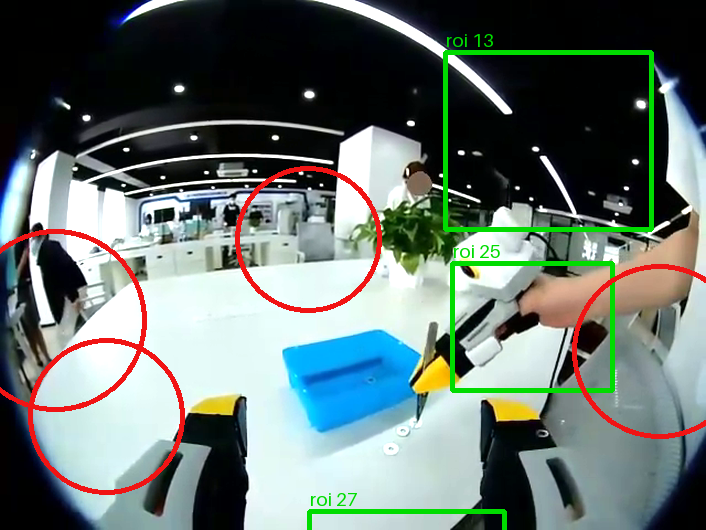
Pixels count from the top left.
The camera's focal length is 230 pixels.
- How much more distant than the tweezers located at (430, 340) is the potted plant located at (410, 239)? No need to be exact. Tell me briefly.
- Close to 49 cm.
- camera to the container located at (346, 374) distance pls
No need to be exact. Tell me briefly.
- Somewhere near 34 cm.
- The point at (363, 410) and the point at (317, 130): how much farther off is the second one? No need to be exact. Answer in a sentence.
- The point at (317, 130) is farther by 287 cm.
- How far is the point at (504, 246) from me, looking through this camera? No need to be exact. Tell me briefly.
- Approximately 19 cm.
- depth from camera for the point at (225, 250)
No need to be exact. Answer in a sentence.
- It's 407 cm away.
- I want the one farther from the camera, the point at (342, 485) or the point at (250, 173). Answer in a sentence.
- The point at (250, 173) is more distant.
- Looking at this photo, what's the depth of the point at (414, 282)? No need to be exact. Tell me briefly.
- Close to 84 cm.
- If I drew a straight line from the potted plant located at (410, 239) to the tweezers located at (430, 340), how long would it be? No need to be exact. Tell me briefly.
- Estimated: 54 cm.
